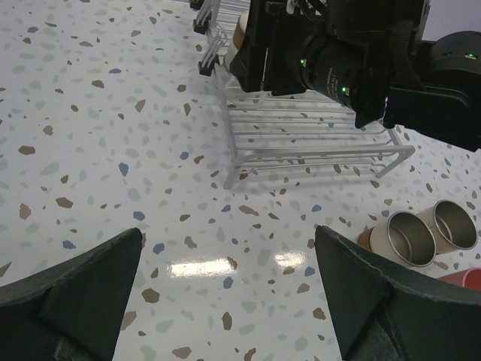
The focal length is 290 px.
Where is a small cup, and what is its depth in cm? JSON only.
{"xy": [449, 222], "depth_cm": 46.9}
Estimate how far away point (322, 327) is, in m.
0.389
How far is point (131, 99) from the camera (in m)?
0.464
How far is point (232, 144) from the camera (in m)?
0.397
